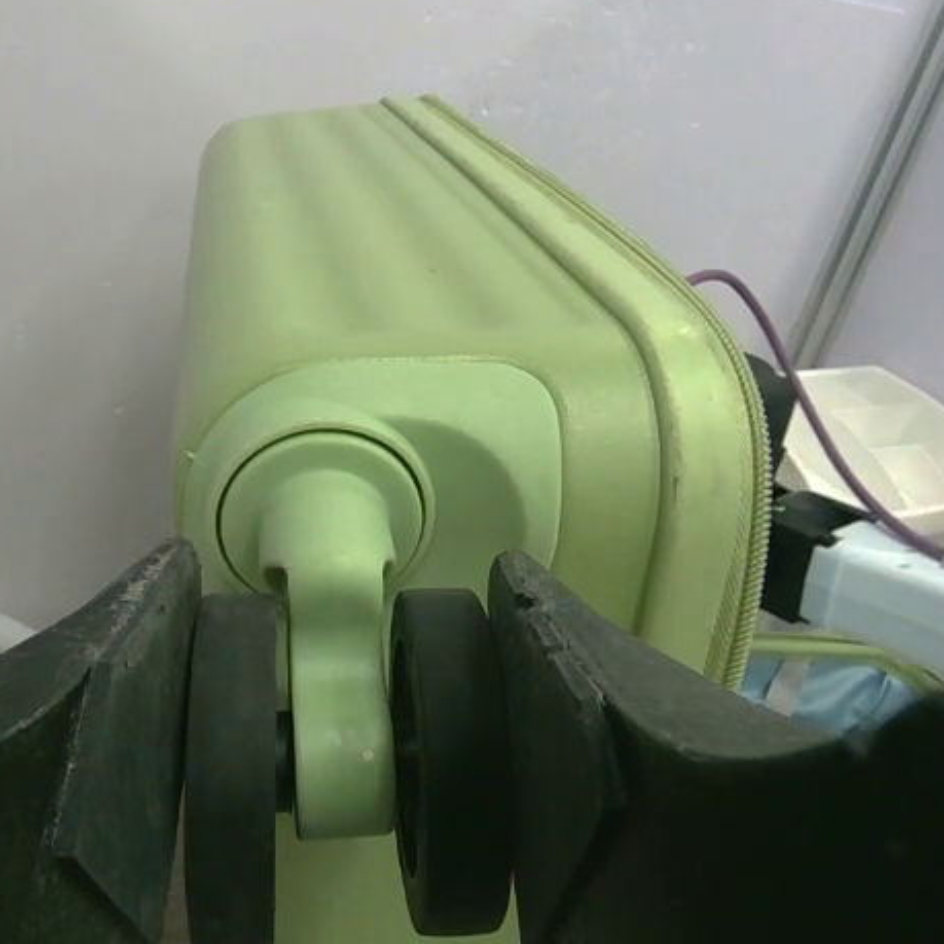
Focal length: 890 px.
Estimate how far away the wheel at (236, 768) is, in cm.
10.8
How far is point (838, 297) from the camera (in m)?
0.894
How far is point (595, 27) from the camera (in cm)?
65.7
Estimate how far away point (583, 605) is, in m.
0.111
